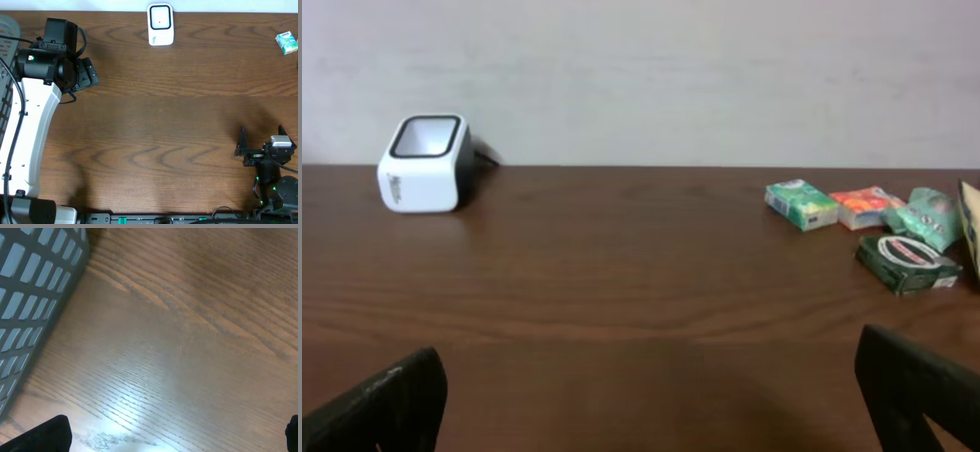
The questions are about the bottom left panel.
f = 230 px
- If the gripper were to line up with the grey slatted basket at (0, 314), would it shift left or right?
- left
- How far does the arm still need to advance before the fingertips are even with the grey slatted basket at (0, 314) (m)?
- 0.11 metres
